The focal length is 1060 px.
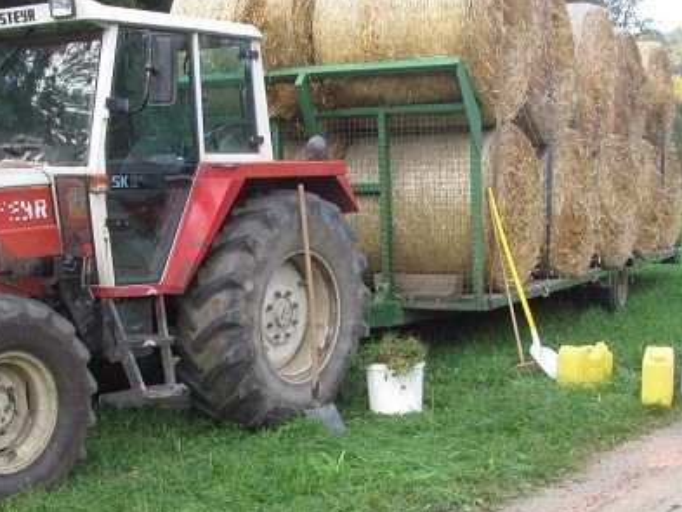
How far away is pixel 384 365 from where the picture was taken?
6534mm

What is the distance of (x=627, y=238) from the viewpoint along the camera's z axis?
414 inches

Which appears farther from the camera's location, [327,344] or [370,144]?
[370,144]

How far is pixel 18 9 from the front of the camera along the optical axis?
559 cm

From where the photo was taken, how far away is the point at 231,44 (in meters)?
6.38

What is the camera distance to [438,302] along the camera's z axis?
7.94 metres

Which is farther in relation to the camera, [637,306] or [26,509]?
[637,306]

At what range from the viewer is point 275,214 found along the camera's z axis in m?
6.14

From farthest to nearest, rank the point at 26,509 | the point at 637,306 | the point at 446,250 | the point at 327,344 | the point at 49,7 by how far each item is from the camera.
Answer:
the point at 637,306, the point at 446,250, the point at 327,344, the point at 49,7, the point at 26,509

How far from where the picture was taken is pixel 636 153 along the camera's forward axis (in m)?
11.0

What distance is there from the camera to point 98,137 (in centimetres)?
537

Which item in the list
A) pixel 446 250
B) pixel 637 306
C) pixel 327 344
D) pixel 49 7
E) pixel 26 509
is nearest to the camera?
pixel 26 509

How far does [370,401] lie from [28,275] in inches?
91.1

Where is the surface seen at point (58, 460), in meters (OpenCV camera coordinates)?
(-1.31, 0.95, 4.89)

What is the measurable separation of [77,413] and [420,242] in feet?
12.5

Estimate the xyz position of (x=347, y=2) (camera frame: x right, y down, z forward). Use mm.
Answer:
(52, -1881, 7868)

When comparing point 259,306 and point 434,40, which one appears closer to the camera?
point 259,306

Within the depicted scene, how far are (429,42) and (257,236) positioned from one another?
246cm

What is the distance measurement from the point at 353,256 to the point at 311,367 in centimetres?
81

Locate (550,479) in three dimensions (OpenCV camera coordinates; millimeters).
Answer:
(1065, 1138, 5545)

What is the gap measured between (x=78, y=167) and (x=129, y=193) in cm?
32

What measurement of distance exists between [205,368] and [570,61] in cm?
512

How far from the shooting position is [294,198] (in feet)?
21.0
